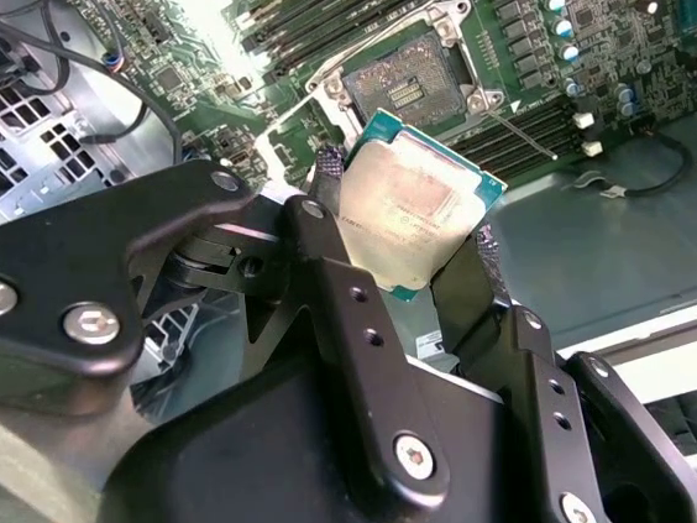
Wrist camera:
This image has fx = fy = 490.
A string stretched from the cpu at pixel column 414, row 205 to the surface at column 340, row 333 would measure 7.3cm.
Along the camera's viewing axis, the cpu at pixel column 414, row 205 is 14.2cm out.
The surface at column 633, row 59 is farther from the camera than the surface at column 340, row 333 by 19.3cm.
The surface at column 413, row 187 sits 13.8cm from the camera.
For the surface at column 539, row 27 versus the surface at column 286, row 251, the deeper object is the surface at column 539, row 27.
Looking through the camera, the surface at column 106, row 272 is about 7.0cm away.
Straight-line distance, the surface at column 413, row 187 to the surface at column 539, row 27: 18.5cm.
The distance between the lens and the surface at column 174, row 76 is 29.1cm.
